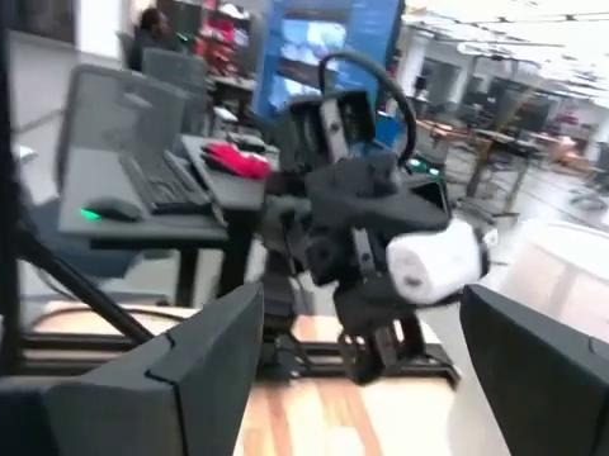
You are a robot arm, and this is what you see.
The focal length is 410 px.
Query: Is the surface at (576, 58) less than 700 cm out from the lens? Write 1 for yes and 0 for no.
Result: 1
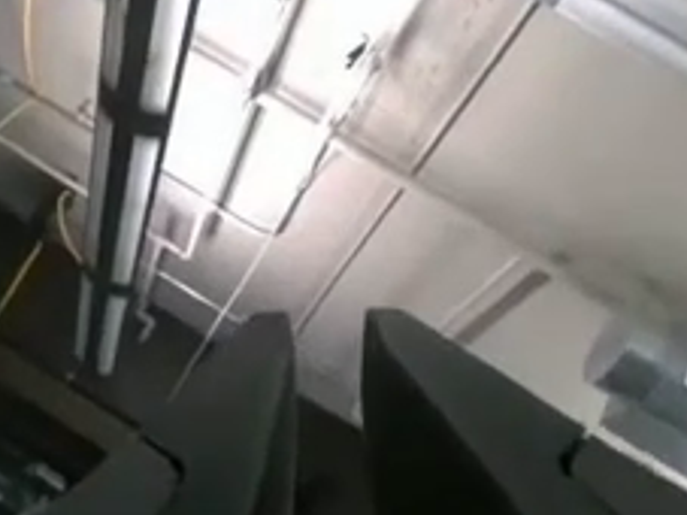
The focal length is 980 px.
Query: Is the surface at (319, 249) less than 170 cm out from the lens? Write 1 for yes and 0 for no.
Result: 0
